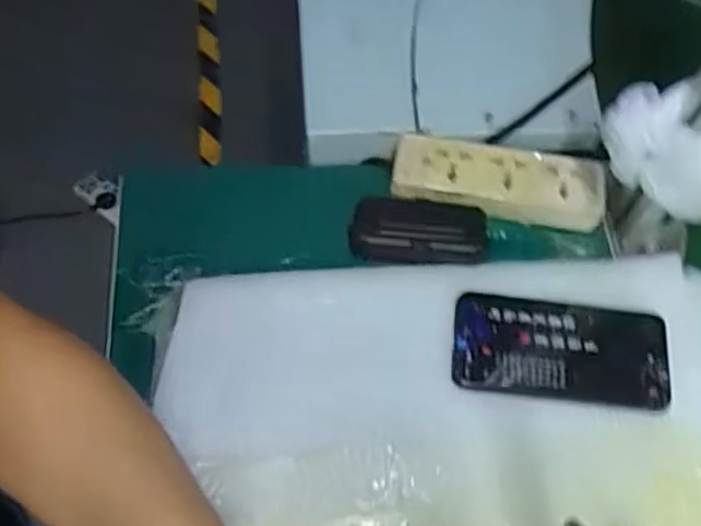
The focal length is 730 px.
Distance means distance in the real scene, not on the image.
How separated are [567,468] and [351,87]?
1.824 ft

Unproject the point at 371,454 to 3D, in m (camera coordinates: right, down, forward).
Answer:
(0.015, 0.137, 0.520)

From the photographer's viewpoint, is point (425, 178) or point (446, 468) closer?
point (446, 468)

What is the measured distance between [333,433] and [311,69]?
0.50 meters

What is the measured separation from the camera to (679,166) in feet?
1.56

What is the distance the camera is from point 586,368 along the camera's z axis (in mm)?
530

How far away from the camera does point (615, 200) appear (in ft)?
1.97

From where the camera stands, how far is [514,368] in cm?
53.0

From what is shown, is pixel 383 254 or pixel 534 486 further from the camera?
pixel 383 254

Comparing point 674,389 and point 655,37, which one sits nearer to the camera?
point 674,389

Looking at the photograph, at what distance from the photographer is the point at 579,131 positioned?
62.4 cm

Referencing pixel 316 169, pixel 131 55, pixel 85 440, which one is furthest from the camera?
pixel 131 55

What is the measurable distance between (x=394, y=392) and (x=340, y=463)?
64 millimetres

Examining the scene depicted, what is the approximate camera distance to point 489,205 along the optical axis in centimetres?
59.1

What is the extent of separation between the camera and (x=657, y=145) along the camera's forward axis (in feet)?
1.57

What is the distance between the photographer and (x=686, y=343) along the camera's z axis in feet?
1.76

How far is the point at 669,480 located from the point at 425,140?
12.38 inches

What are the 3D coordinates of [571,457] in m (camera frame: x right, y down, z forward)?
(0.154, 0.135, 0.507)

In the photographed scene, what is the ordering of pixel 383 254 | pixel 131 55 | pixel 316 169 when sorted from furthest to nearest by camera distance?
pixel 131 55 → pixel 316 169 → pixel 383 254

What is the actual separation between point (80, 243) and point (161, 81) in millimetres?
473

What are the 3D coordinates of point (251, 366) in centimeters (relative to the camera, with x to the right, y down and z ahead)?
(-7.4, 7.7, 54.4)

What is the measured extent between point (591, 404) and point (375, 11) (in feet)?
1.67

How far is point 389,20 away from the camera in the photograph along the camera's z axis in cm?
84.1
